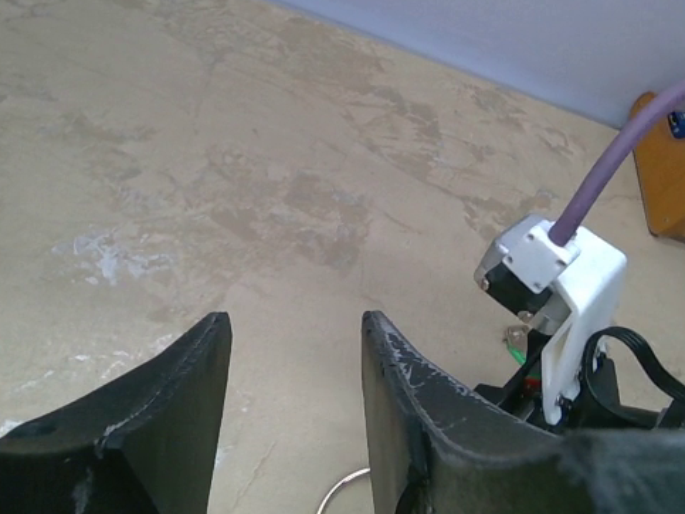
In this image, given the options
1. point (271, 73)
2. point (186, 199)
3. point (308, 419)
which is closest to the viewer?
point (308, 419)

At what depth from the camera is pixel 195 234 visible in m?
0.40

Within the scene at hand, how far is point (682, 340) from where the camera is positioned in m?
0.48

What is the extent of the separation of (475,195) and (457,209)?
0.097 ft

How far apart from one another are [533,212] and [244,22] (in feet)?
1.11

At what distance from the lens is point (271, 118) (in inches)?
18.91

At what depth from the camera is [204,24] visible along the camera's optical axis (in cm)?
52.1

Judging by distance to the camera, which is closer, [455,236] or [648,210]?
[455,236]

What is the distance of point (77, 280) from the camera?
35.5 cm

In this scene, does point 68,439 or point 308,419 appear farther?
point 308,419

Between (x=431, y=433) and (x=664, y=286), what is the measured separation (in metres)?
0.52

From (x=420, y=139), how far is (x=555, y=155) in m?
0.15

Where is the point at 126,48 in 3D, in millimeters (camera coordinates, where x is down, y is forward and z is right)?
(-185, 476, -192)

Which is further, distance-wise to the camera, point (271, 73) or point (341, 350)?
point (271, 73)

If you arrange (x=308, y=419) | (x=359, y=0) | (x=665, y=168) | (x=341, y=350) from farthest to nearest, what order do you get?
1. (x=359, y=0)
2. (x=665, y=168)
3. (x=341, y=350)
4. (x=308, y=419)

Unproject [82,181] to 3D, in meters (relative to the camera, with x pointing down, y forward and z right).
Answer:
(-0.055, 0.394, -0.190)

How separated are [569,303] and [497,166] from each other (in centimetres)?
33.8

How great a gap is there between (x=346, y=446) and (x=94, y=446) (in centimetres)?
30.4

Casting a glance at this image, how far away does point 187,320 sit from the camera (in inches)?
14.27

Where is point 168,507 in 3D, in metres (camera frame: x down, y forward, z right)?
(0.038, 0.085, -0.027)

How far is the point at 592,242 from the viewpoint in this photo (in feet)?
0.76

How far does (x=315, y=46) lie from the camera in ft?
1.81

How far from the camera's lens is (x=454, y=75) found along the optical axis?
58.9 centimetres
